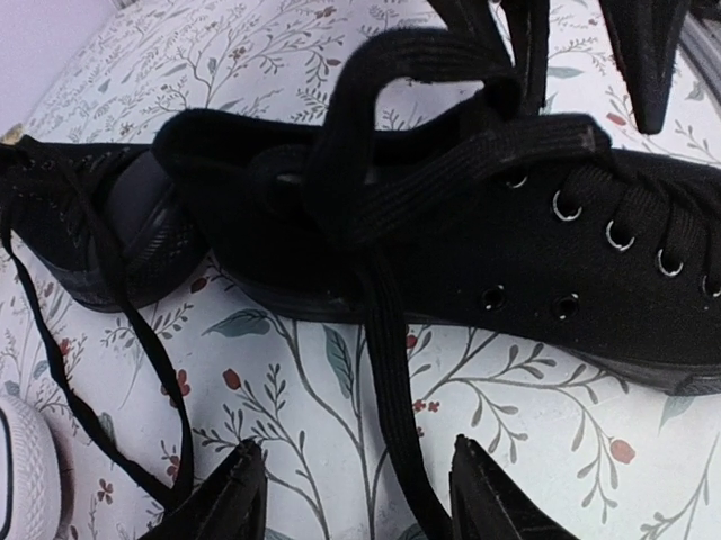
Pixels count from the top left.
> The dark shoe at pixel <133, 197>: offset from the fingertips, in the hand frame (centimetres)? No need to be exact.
To get to the dark shoe at pixel <133, 197>: 9 centimetres to the left, 5 centimetres up and 7 centimetres forward.
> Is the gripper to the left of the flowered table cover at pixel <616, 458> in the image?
Yes
